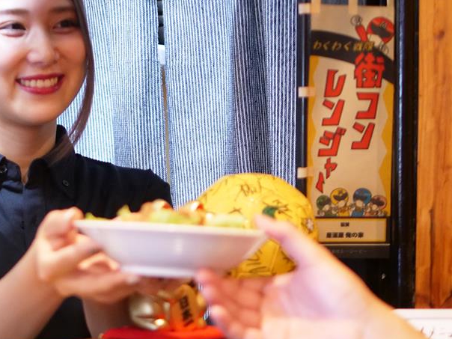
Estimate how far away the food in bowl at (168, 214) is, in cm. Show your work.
Opposite edges: (85, 214), (253, 225)
True size ≈ 20.2 cm
Size in pixels = √((253 - 85)² + (225 - 214)²) = 168 px
Focal length ≈ 860 px
Depth = focal length × true size / size in pixels = 860 × 20.2 / 168 = 103.4 cm
